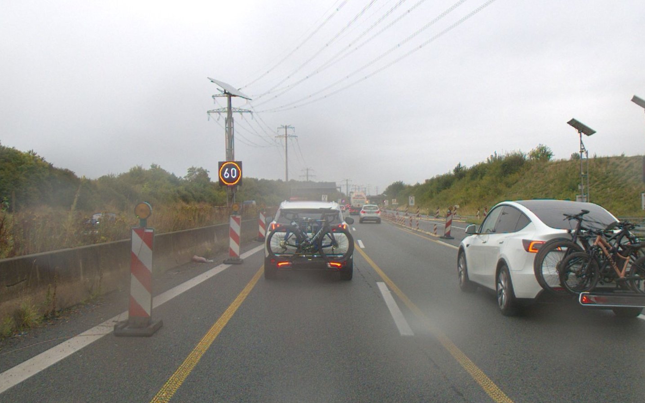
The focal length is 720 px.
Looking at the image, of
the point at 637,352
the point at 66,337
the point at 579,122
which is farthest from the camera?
the point at 579,122

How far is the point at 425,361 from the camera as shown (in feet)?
23.2

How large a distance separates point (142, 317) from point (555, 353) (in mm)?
4694

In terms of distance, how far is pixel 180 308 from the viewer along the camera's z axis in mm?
10557

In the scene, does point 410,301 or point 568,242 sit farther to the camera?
point 410,301

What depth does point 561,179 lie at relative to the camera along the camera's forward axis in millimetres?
80425

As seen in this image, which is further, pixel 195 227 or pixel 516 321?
pixel 195 227

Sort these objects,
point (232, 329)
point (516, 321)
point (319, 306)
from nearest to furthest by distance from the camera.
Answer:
point (232, 329)
point (516, 321)
point (319, 306)

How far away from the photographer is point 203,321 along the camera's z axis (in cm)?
933

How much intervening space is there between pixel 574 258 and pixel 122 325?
555cm

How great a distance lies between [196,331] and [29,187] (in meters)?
69.1

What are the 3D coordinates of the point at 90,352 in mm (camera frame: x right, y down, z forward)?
(-2391, 1488, 7443)

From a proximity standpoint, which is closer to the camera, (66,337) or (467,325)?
(66,337)

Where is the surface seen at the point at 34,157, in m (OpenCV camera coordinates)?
(-30.91, -4.48, 77.33)

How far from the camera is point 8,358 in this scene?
7.00m

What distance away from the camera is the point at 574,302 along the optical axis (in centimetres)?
877

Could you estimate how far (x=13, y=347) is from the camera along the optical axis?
24.8ft

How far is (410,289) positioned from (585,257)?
4.82m

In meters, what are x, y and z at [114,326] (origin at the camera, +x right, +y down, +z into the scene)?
(-2.56, 1.47, 8.90)

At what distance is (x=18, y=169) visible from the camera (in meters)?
73.4

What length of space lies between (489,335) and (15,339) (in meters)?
5.43

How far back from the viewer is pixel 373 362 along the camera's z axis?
23.3 feet

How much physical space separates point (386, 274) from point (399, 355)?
860cm
